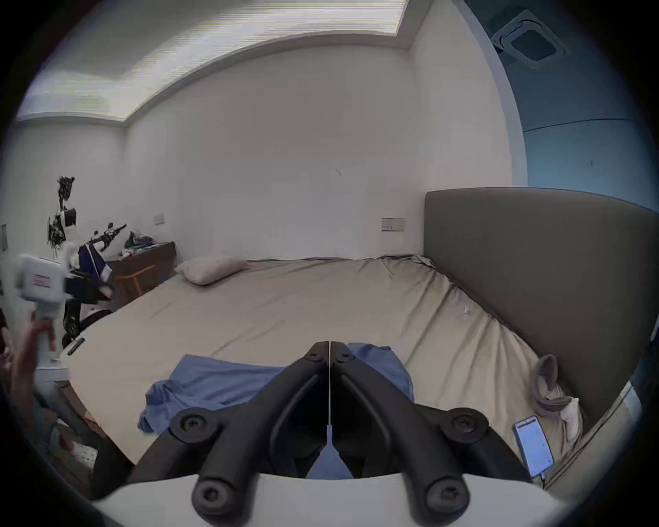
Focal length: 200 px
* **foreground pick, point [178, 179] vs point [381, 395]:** point [381, 395]
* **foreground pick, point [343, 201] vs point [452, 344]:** point [452, 344]
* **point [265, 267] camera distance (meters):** 1.37
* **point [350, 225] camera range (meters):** 1.41
